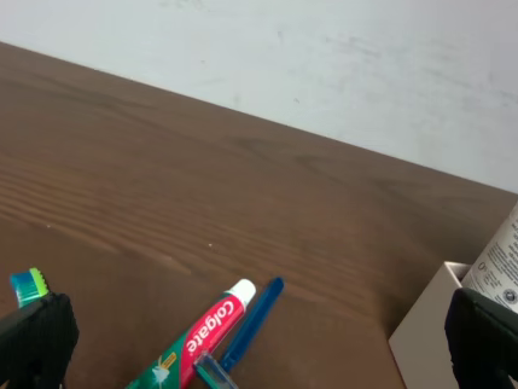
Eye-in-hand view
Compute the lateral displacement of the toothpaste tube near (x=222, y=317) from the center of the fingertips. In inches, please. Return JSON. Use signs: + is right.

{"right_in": -0.8}

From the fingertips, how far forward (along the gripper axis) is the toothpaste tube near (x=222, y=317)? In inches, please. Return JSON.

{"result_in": 5.1}

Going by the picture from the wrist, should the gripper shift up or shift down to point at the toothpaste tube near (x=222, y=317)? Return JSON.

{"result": "down"}

